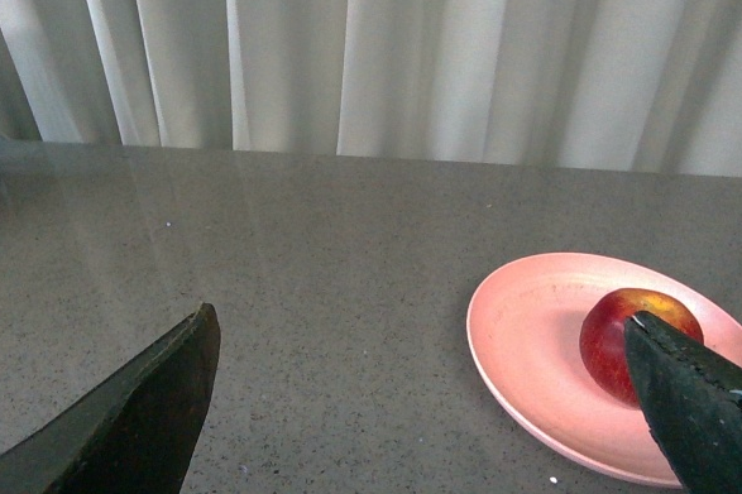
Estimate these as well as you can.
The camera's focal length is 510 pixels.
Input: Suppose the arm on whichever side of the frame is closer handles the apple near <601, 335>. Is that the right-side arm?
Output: yes
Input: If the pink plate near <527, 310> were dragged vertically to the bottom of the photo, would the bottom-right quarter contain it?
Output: yes
